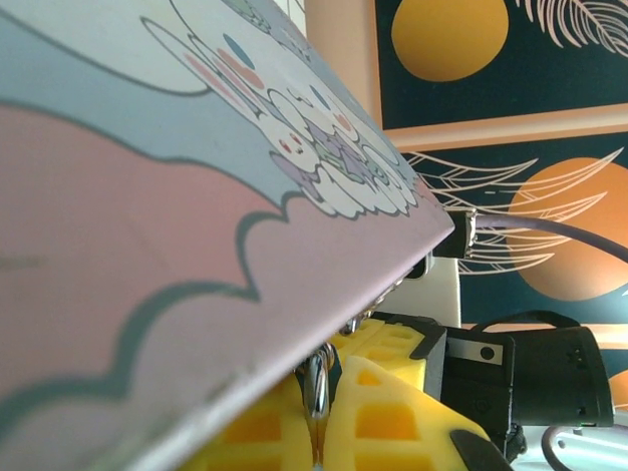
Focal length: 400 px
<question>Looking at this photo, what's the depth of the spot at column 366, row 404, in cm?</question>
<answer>7.1 cm</answer>
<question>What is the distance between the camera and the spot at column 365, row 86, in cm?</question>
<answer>68.8 cm</answer>
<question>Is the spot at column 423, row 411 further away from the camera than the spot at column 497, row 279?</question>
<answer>No</answer>
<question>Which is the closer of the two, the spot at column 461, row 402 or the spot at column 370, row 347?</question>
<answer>The spot at column 370, row 347</answer>
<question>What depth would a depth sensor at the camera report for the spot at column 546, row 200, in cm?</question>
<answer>64.1 cm</answer>
